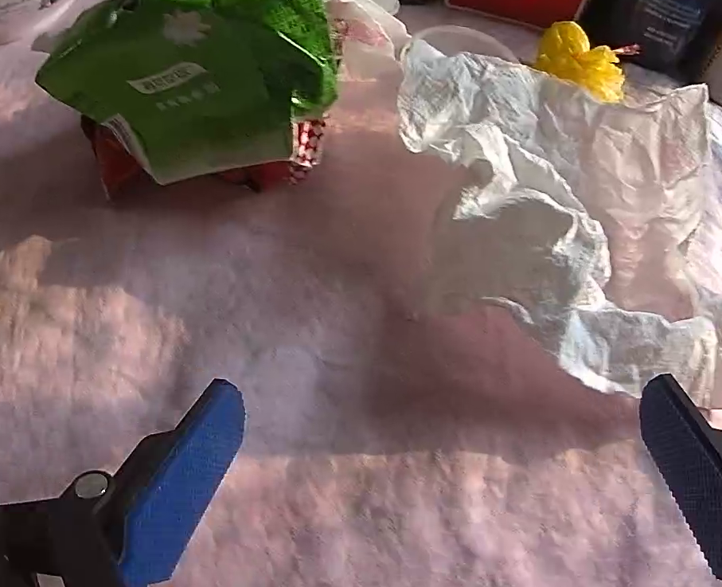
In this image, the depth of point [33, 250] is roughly 15 centimetres.
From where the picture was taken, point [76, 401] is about 13 centimetres away.
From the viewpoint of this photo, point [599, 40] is 29 centimetres away.
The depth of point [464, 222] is 15 centimetres.
